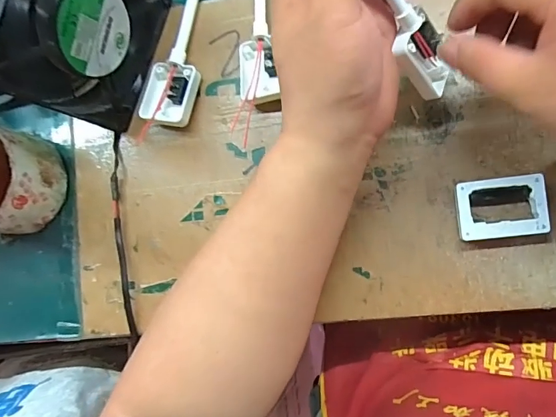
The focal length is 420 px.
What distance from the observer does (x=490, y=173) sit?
10.96 inches

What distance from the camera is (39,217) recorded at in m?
0.372

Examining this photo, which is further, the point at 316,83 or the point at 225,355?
the point at 225,355

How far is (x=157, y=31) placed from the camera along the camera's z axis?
36.0 centimetres

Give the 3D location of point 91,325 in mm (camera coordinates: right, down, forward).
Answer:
(-147, 96, 364)

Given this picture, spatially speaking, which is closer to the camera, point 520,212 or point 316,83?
point 316,83

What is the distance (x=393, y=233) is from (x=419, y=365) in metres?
0.147

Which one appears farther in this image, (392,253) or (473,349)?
(473,349)

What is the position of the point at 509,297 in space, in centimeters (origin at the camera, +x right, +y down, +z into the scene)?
(16.2, 6.2, 27.0)

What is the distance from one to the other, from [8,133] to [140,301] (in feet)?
0.536

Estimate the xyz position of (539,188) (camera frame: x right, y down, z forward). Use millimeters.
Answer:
(173, -13, 253)

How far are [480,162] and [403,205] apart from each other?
0.062m

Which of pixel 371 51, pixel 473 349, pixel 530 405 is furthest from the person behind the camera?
pixel 473 349

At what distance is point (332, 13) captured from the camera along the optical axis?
191 mm

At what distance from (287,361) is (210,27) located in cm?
26.2

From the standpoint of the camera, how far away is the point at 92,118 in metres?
0.331

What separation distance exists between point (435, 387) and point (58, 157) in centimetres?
37.3

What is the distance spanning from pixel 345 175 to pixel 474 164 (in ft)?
0.371

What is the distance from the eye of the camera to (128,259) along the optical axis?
35.6 centimetres

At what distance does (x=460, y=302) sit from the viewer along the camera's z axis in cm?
27.9

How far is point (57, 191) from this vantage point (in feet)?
1.229

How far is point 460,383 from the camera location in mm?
329

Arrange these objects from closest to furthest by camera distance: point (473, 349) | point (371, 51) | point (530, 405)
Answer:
point (371, 51), point (530, 405), point (473, 349)
